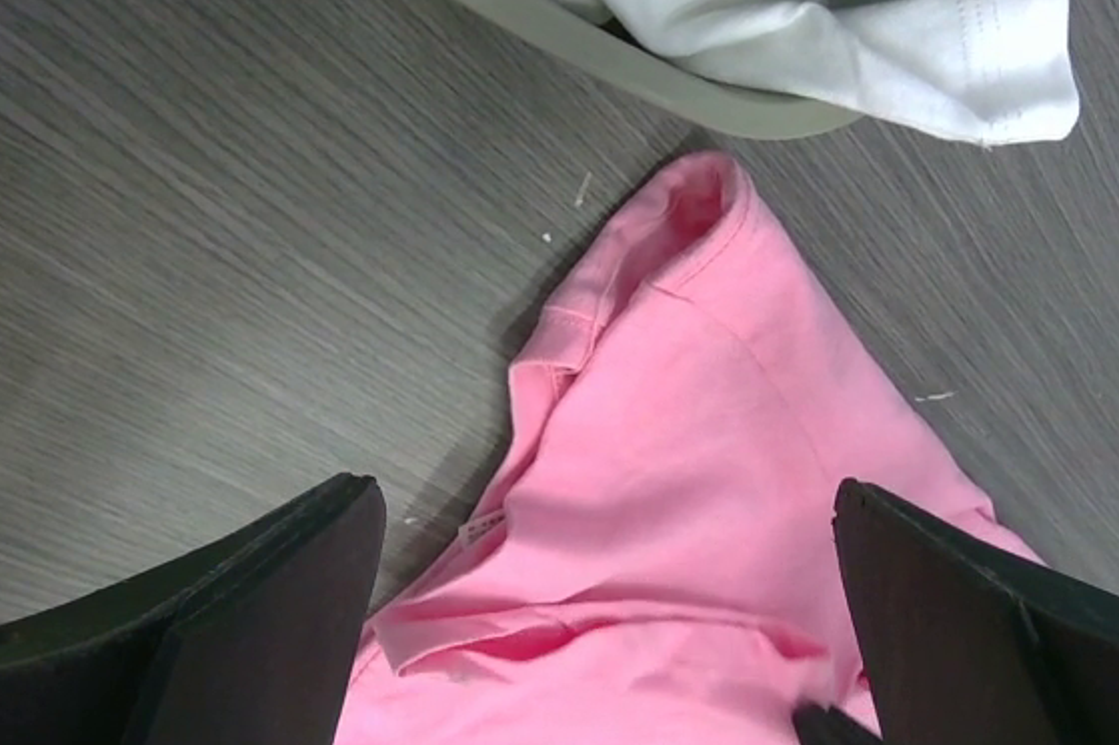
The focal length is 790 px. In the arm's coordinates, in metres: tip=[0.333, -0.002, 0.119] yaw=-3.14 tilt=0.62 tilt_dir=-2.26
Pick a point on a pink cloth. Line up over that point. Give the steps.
Pink cloth: pixel (603, 659)
Where the gripper would land: (464, 324)
Gap right in the picture ~ 0.041 m
Gap up in the picture ~ -0.136 m
Picture right, in the arm's axes = (cos(yaw), sin(yaw)) = (cos(-3.14), sin(-3.14)) = (-1.000, -0.002)
Picture up, in the arm's axes = (-sin(yaw), cos(yaw)) = (0.002, -1.000)
Move = gap right * picture right + gap up * picture up = 0.041 * (-1.000, -0.002) + (-0.136) * (0.002, -1.000) = (-0.041, 0.136) m
Target = tip + move = (0.333, -0.002) + (-0.041, 0.136) = (0.292, 0.134) m
Length of the move = sqrt((-0.041)**2 + 0.136**2) = 0.142 m
Lined up before the move (within 0.02 m)? 0.142 >= 0.02, so no
